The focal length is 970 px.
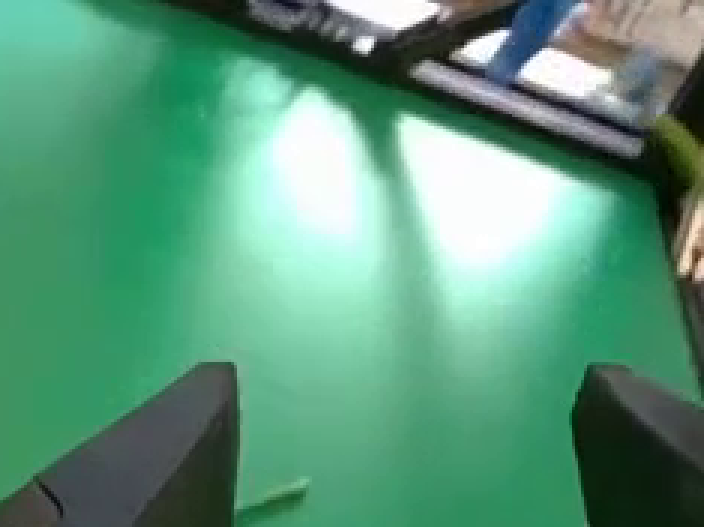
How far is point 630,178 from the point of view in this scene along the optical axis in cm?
74.4

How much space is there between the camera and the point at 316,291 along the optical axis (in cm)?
51.7

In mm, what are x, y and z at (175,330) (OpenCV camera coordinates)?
(-85, 32, 459)

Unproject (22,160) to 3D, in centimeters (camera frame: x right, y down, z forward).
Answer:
(-17.9, -5.6, 51.4)

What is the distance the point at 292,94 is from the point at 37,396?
32.6cm

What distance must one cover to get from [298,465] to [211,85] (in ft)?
0.992

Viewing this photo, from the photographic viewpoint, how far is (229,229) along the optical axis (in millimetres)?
531

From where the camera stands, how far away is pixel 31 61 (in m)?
0.585

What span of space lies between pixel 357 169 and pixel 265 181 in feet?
0.235

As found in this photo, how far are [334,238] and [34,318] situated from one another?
0.611 ft

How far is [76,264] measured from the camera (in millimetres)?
469

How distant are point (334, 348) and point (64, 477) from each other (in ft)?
1.354

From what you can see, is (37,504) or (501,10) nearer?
(37,504)

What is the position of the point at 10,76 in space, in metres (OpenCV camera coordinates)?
(-0.205, -0.112, 0.567)

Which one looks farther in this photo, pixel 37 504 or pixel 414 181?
pixel 414 181

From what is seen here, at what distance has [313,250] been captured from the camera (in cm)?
54.3

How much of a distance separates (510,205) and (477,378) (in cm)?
18.0

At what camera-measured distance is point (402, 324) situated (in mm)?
523

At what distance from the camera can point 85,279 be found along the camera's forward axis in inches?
18.23

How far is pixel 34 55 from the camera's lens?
0.592 metres
